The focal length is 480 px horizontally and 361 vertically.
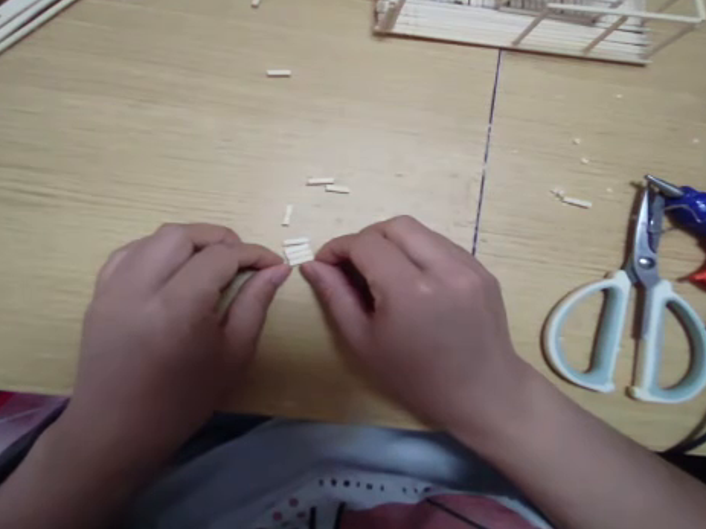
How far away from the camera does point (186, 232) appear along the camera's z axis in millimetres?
232

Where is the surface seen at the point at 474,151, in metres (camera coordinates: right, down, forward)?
(0.077, -0.095, 0.290)

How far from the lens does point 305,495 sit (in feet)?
0.908

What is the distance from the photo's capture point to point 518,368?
0.791 ft

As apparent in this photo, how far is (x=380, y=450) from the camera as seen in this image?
1.116ft

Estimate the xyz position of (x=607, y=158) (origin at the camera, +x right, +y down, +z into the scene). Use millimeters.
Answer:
(167, -93, 301)

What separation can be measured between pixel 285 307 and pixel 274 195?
8.4 centimetres

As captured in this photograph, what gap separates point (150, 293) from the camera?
0.687 feet

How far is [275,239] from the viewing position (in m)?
0.277

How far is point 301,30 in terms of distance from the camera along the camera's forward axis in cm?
27.9

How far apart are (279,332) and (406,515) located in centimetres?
12.4

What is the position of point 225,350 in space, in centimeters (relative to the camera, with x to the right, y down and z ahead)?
(-5.7, 4.7, 23.3)

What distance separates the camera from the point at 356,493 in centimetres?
27.9

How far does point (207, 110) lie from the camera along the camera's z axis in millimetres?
273
